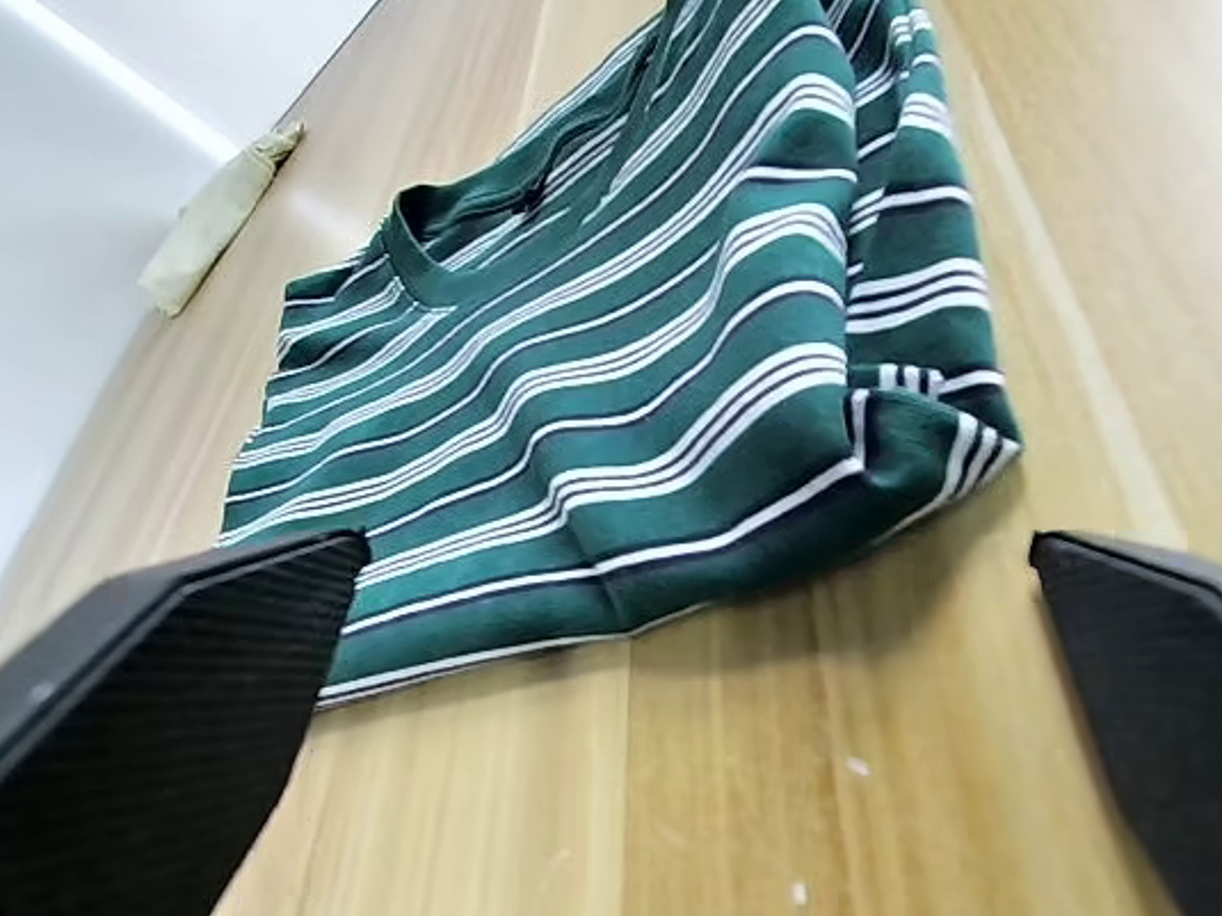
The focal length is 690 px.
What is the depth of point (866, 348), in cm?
12.4
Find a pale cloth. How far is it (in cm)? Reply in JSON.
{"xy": [215, 213], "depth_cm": 62.7}
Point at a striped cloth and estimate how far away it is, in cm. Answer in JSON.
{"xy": [626, 375], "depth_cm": 16.1}
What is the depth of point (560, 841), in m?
0.131
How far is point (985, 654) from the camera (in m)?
0.103
